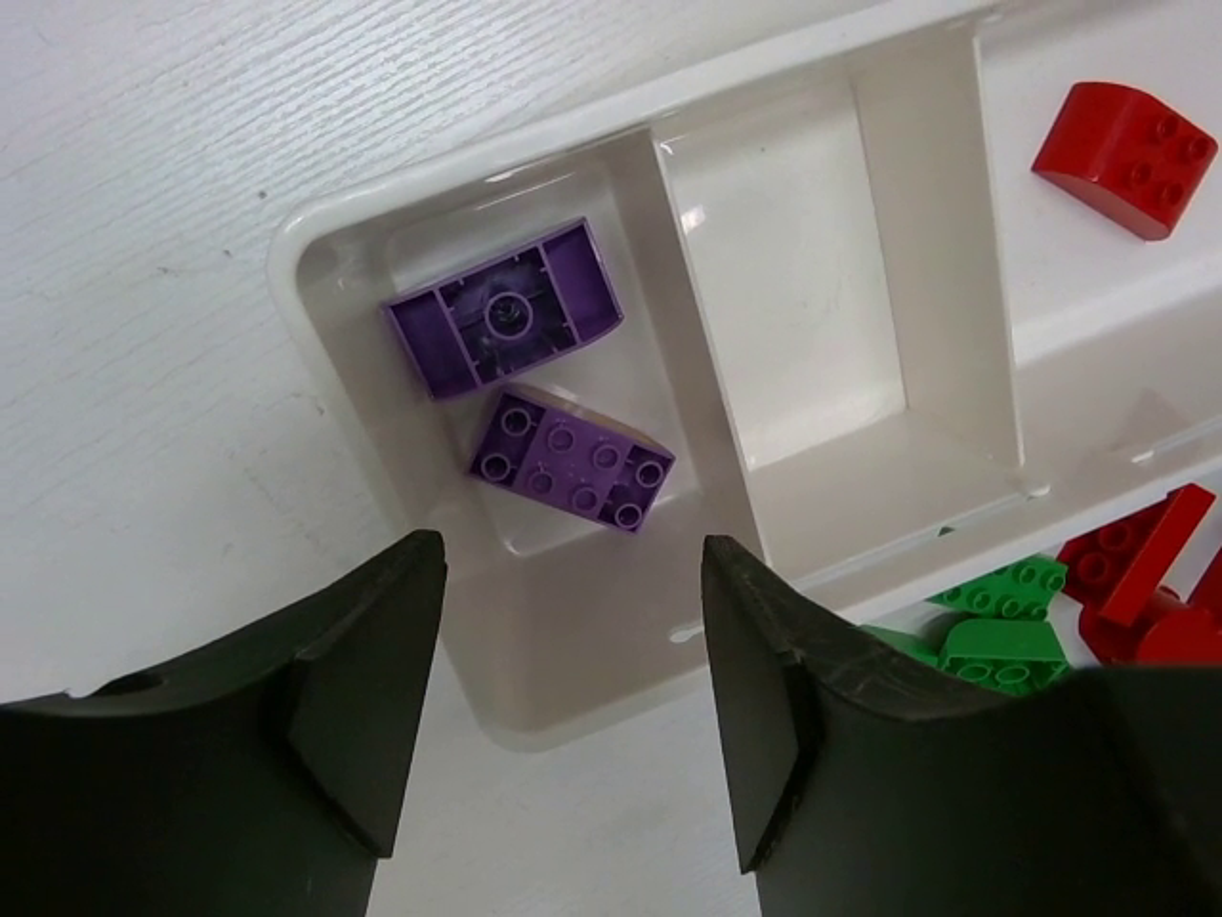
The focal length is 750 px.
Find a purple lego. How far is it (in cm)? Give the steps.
Position in the image: (537, 304)
Opposite edges: (412, 355), (603, 273)
Span in pixels = sqrt((603 - 412)**2 + (355 - 273)**2) = 208 px
Real span ~ 6.0 cm
Distance = focal length * real span / span in pixels = 750 * 6.0 / 208 = 21.6 cm
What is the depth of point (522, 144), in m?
0.147
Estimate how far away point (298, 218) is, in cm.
14.5
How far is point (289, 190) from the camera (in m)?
0.222
